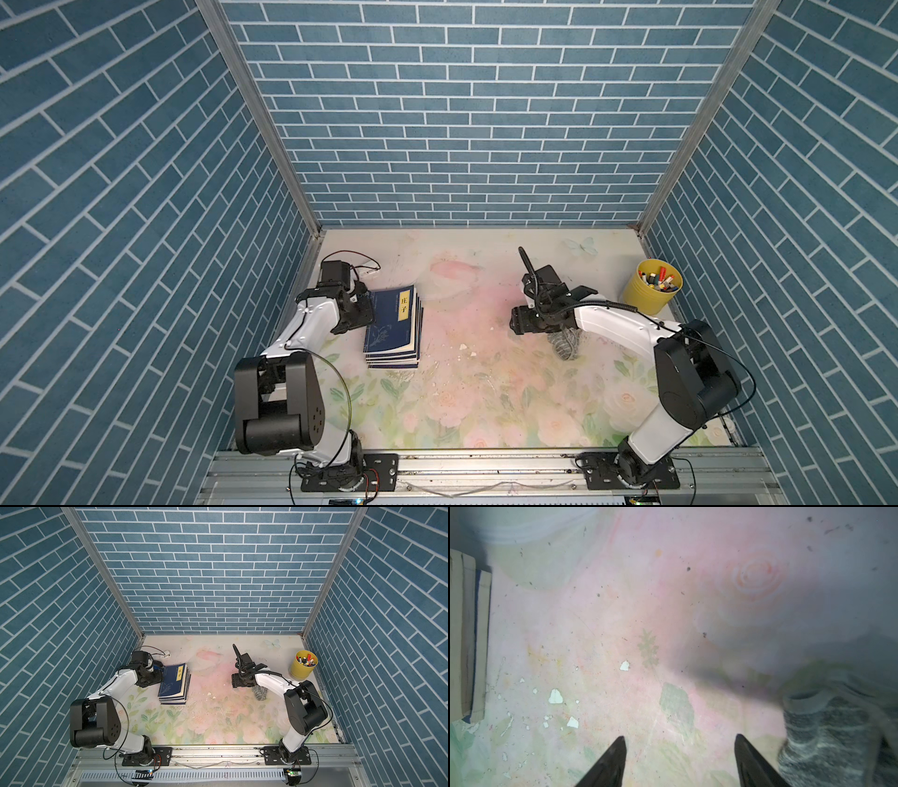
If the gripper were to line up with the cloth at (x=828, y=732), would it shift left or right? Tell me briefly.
Should be right.
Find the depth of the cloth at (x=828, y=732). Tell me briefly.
12.1 cm, roughly.
